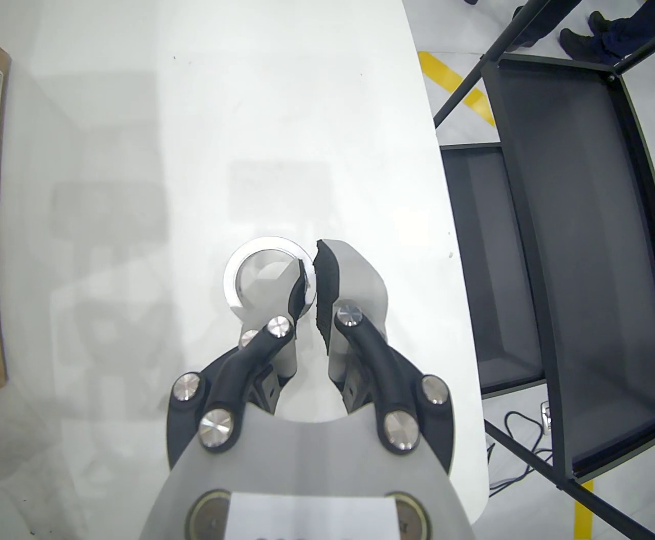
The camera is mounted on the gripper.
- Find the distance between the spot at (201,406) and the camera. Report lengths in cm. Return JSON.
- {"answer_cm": 6.7}
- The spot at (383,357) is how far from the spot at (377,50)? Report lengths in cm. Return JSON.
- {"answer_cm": 21.4}
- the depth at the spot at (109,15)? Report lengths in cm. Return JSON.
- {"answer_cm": 15.7}
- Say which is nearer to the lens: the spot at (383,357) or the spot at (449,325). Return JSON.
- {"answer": "spot at (383,357)"}
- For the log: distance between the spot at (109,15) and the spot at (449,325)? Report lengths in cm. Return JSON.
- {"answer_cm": 33.4}
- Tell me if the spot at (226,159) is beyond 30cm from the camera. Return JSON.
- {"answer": false}
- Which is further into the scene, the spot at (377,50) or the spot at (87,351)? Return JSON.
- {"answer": "spot at (377,50)"}
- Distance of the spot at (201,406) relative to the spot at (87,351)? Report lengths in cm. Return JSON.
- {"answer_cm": 13.4}
